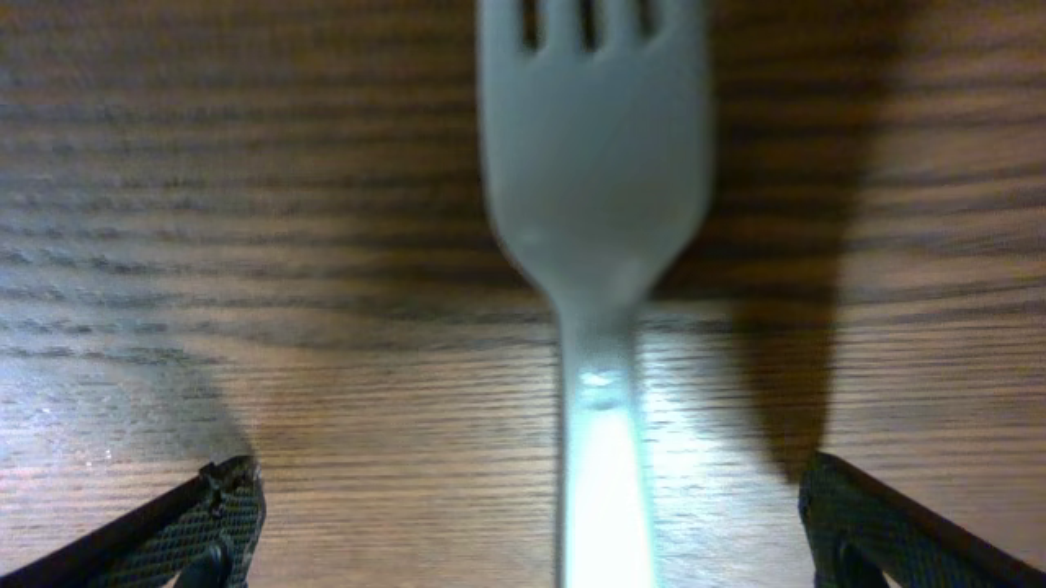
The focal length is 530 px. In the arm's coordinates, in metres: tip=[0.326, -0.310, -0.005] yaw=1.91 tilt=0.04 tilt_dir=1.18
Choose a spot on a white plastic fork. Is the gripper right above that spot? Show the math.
White plastic fork: at (594, 111)
Where the gripper would land: (517, 476)
Gap right in the image ≈ 0.008 m
Gap up in the image ≈ 0.066 m
Image right, in the arm's axes = (cos(yaw), sin(yaw)) = (cos(1.91), sin(1.91)) = (-0.333, 0.943)
Image up, in the arm's axes = (-sin(yaw), cos(yaw)) = (-0.943, -0.333)
Move = gap right · image right + gap up · image up = 0.008 · (-0.333, 0.943) + 0.066 · (-0.943, -0.333) = (-0.065, -0.014) m
Target = tip + move = (0.326, -0.310) + (-0.065, -0.014) = (0.261, -0.324) m
Length of the move = √((-0.065)² + (-0.014)²) = 0.066 m
Lined up (within 0.02 m)? 0.066 ≥ 0.02, so no
